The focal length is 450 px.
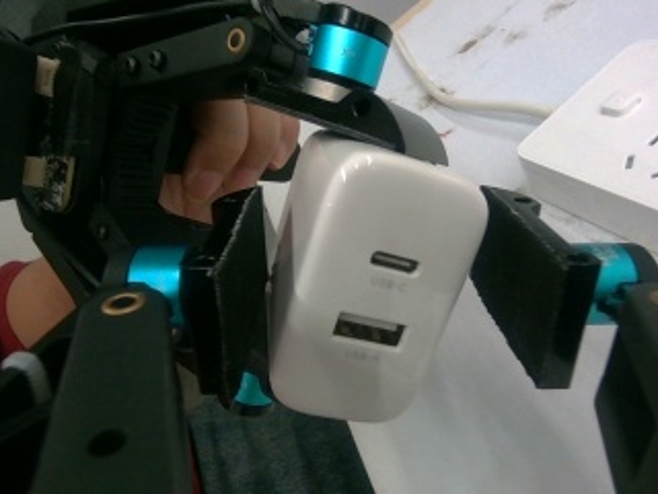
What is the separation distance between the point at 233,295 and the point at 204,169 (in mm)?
85

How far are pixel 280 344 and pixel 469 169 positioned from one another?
209mm

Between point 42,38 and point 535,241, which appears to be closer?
point 535,241

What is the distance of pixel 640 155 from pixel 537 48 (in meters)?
0.178

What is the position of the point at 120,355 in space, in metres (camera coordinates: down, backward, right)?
(0.015, -0.061, -0.028)

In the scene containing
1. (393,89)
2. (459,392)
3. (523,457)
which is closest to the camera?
(523,457)

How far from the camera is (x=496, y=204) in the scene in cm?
10.3

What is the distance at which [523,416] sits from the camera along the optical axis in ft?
0.554

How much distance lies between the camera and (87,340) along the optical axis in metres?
0.064

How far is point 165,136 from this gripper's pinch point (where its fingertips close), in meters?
0.081

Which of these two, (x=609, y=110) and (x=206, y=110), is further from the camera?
(x=609, y=110)

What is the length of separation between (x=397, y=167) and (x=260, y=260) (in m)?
0.040

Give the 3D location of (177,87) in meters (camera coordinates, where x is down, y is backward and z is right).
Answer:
(-0.043, -0.120, -0.040)

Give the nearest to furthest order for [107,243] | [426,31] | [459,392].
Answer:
1. [107,243]
2. [459,392]
3. [426,31]

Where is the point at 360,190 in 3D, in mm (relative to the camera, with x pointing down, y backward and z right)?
(-12, -97, 7)

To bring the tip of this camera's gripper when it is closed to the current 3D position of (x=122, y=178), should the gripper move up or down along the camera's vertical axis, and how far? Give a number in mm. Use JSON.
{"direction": "up", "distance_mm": 28}

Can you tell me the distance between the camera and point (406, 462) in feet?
0.607

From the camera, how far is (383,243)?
10.0 cm

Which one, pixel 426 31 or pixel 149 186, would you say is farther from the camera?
pixel 426 31

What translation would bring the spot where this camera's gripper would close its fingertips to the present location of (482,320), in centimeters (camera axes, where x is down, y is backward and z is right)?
(2.7, -9.3, 6.1)

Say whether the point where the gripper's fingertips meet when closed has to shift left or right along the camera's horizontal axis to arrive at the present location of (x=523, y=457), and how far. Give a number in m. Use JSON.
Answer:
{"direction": "right", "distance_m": 0.060}

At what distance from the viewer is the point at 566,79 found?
27.7 centimetres

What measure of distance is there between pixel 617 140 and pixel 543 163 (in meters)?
0.030

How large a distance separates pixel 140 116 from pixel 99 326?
3.55 inches

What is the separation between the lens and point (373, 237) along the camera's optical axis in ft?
0.327

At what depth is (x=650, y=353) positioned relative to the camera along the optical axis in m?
0.063

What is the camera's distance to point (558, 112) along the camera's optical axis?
8.64 inches
